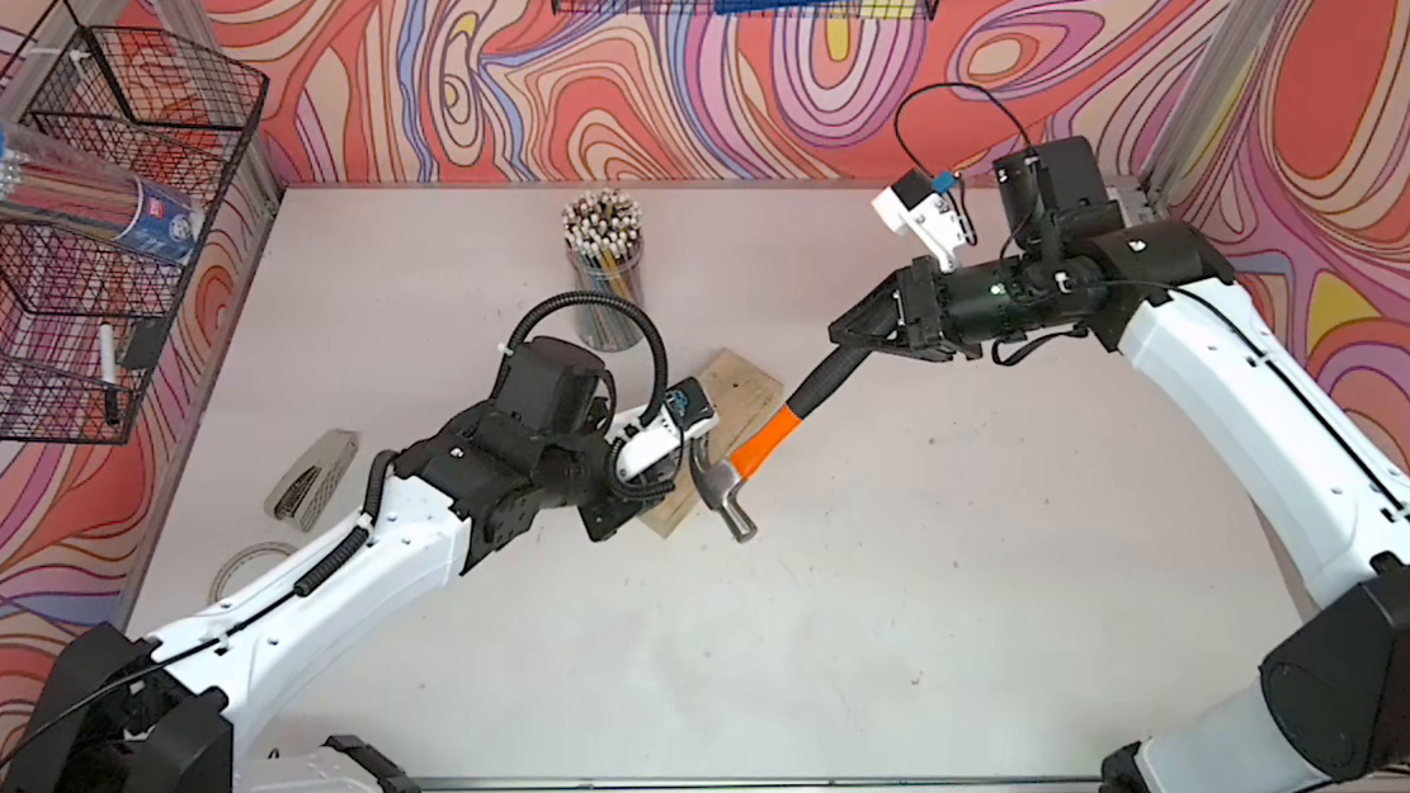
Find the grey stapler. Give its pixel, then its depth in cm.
(302, 487), 92.6 cm
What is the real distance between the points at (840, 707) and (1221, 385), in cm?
47.7
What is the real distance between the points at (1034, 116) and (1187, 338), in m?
0.733
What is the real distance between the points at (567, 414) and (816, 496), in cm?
40.7
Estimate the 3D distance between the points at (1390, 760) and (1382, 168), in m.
0.628
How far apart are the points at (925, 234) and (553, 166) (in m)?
0.652
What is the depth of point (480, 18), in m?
1.082
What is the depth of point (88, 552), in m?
0.889
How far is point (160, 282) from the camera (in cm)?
73.2
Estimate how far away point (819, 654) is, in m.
0.858
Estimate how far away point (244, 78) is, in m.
0.863
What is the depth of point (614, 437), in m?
0.715
